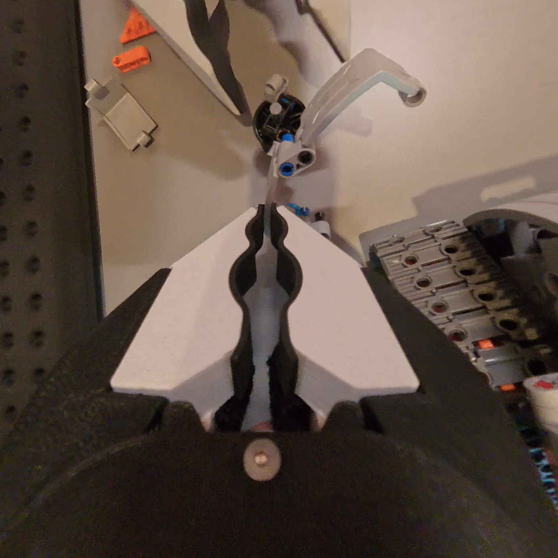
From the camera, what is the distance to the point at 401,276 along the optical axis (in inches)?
5.21

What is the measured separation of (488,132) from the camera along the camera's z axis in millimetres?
166

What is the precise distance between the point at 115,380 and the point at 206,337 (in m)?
0.02

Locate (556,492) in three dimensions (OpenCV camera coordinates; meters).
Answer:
(0.068, 0.051, 0.090)

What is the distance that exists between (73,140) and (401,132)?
198 millimetres

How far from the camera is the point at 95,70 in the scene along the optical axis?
0.20 meters

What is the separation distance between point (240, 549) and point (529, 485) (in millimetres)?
46

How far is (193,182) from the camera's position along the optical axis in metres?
0.19

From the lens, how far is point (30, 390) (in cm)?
19.3

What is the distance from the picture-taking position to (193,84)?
7.32 inches

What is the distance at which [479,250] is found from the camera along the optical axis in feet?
0.42

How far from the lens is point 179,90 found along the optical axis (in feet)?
0.62

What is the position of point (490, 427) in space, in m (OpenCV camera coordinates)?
(0.038, 0.026, 0.064)

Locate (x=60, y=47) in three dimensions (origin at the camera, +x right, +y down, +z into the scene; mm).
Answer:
(-141, -150, 182)

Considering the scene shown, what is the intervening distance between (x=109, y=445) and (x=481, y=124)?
0.680 ft

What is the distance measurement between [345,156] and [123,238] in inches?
5.81

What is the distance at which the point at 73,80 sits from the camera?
0.19 metres
